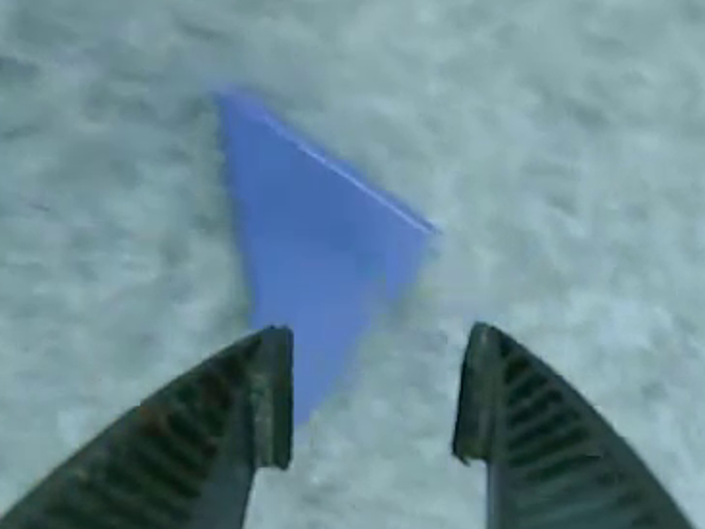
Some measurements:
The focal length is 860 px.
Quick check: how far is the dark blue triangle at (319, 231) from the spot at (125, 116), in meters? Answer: approx. 0.041 meters
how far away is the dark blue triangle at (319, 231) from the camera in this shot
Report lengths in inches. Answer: approx. 5.8 inches
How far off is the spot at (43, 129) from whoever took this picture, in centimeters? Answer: approx. 15.3 centimeters
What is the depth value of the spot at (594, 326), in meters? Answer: approx. 0.162 meters
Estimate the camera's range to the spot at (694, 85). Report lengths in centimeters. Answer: approx. 15.3 centimeters
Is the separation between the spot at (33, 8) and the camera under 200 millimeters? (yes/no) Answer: yes
